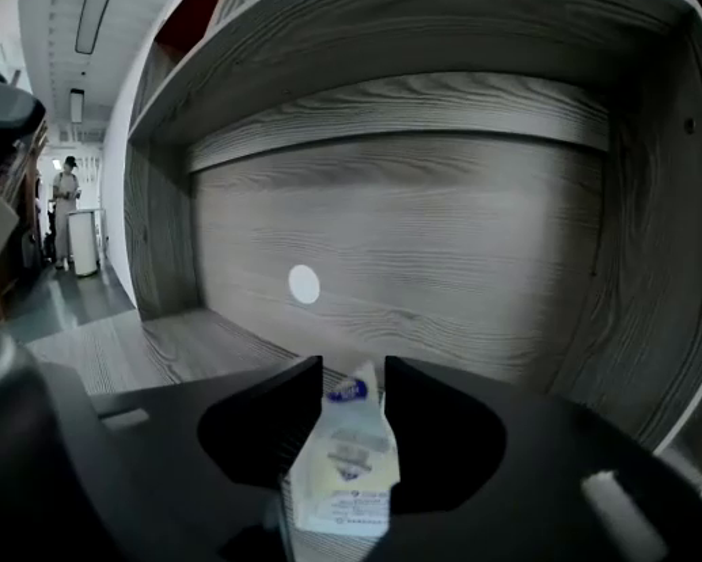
Who is nearer to the camera, the spot at (200, 143) or the spot at (504, 205)?
[A] the spot at (200, 143) [B] the spot at (504, 205)
Answer:
B
How far does the camera sit from the spot at (295, 371)?
[A] 3.2 in [B] 6.9 in
Answer:
A
how far is it the spot at (177, 308) to the spot at (295, 371)
[A] 60.3 in [B] 17.7 in [C] 32.7 in [D] 111.4 in
Answer:
B
Does the spot at (228, 268) lie beyond 7 in of the camera?
[A] No [B] Yes
Answer:
B
